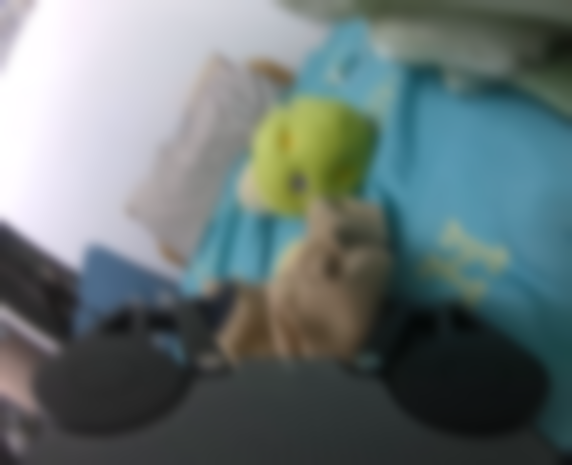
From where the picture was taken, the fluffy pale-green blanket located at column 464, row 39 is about 7.1 cm away.
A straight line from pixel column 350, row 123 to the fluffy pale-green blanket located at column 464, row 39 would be 15.0 cm long.
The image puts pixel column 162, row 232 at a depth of 86.0 cm.
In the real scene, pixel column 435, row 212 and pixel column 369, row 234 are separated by 5.5 cm, point to point.
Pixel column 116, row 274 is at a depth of 106.9 cm.
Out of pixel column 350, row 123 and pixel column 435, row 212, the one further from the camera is pixel column 350, row 123.
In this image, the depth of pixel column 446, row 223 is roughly 13.6 cm.
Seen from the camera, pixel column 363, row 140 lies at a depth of 22.1 cm.
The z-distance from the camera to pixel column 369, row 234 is 12.7 cm.
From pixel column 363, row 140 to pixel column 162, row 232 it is 82.8 cm.
